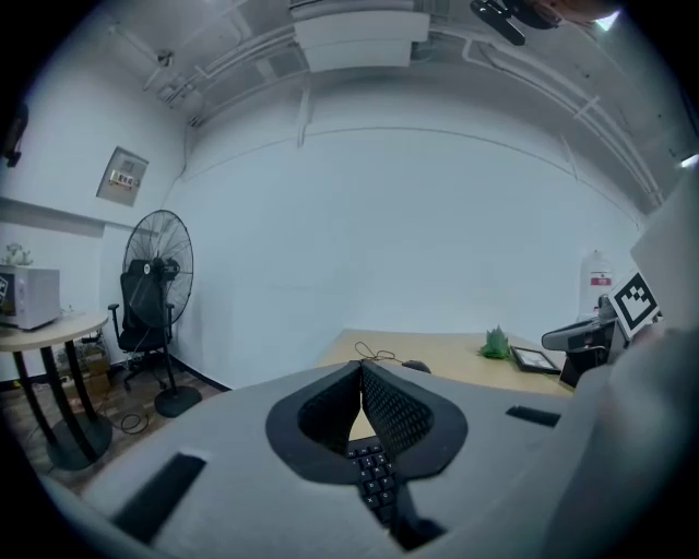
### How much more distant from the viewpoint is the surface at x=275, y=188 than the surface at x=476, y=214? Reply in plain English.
The surface at x=275, y=188 is 21.3cm farther back.

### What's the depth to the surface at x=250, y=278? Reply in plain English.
Depth: 102.3cm.

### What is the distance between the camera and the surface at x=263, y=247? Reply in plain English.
Roughly 101.6cm from the viewpoint.

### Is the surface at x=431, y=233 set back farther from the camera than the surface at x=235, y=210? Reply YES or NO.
NO

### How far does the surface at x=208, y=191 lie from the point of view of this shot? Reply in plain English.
Its depth is about 115.7cm.

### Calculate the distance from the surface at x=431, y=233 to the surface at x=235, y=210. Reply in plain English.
140.2cm

